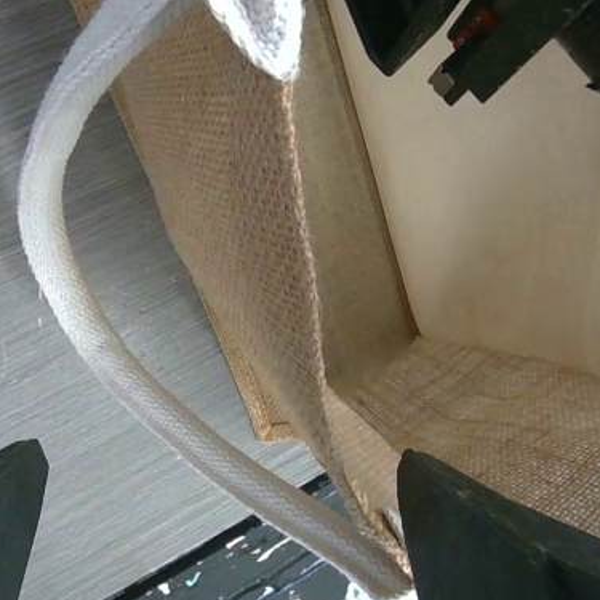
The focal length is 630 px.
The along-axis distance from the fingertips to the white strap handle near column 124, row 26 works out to 3.8 cm.
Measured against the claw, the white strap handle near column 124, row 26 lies left.
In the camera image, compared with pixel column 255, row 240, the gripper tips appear lower.
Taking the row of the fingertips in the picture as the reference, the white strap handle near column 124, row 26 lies above it.
